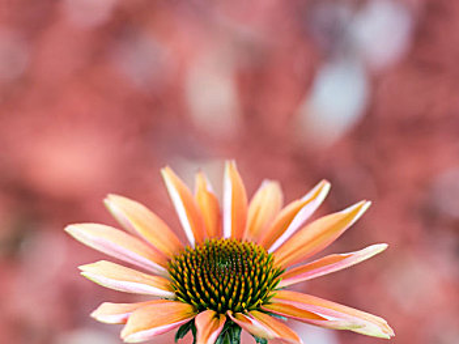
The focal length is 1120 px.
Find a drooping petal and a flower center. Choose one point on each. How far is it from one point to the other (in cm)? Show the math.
Drooping petal: at (336, 311), depth ~ 25.3 cm
Flower center: at (224, 275), depth ~ 27.3 cm
Offset across the image ~ 2.8 cm
Depth offset = 27.3 - 25.3 = 2.0 cm
Distance = sqrt(offset across the image**2 + depth offset**2) = sqrt(2.8**2 + 2.0**2) = 3.4 cm
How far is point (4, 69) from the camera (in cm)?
65.7
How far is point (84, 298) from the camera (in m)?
0.552
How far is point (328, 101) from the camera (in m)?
0.649
